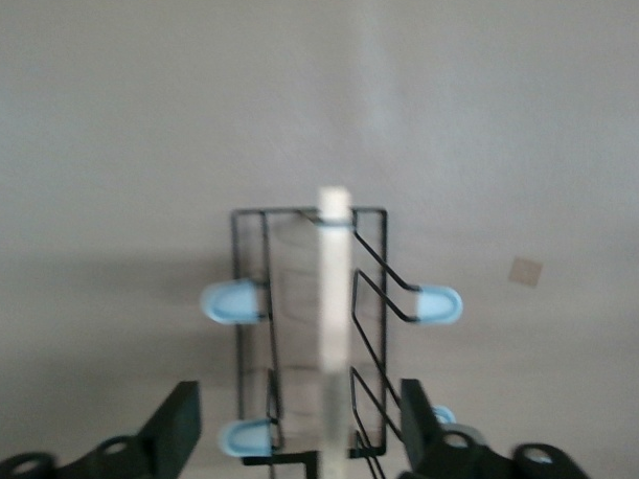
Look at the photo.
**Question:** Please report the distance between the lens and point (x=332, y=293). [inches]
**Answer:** 7.2in.

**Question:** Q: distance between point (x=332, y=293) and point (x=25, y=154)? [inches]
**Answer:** 11.8in.

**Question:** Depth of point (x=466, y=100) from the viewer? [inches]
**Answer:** 13.9in.

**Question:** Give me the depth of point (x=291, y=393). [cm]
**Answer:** 36.7cm.

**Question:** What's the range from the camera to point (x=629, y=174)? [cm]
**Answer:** 37.0cm.

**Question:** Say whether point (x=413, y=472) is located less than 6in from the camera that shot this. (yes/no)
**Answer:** Yes.

